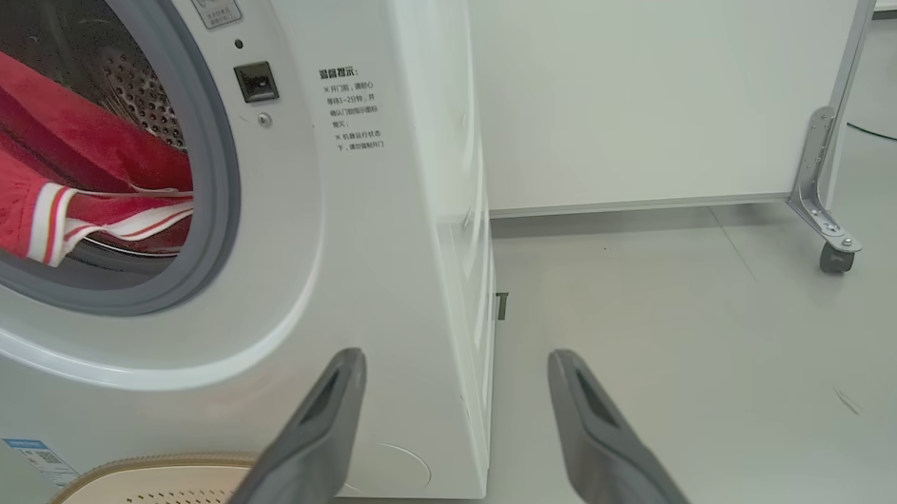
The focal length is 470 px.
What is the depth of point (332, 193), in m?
0.283
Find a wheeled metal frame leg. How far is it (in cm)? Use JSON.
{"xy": [841, 247], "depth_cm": 71.6}
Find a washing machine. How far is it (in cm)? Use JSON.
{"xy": [126, 345], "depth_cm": 41.8}
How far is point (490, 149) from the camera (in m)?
0.817
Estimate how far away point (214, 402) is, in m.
0.429
